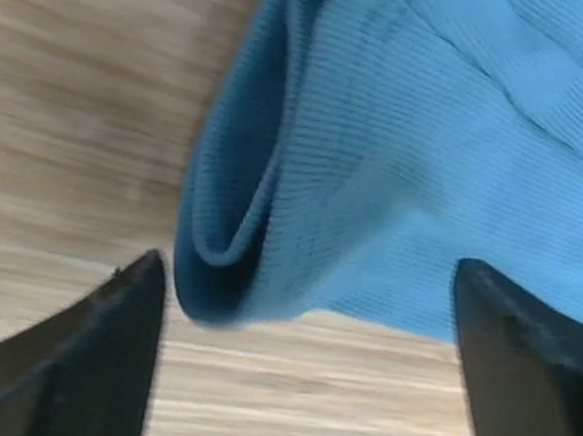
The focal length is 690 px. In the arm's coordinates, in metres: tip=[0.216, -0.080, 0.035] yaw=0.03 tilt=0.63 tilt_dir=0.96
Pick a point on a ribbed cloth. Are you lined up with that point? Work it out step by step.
Ribbed cloth: pixel (569, 39)
Going straight down, the gripper lands at: (297, 249)
Offset right in the image ≈ 0.084 m
Offset up in the image ≈ 0.039 m
Image right, in the arm's axes = (cos(yaw), sin(yaw)) = (cos(0.03), sin(0.03)) = (1.000, 0.030)
Image up, in the arm's axes = (-sin(yaw), cos(yaw)) = (-0.030, 1.000)
Move = offset right × image right + offset up × image up = 0.084 × (1.000, 0.030) + 0.039 × (-0.030, 1.000) = (0.083, 0.042) m
Target = tip + move = (0.216, -0.080) + (0.083, 0.042) = (0.299, -0.038) m
Length of the move = √(0.083² + 0.042²) = 0.093 m
Lined up (within 0.02 m)? 0.093 ≥ 0.02, so no
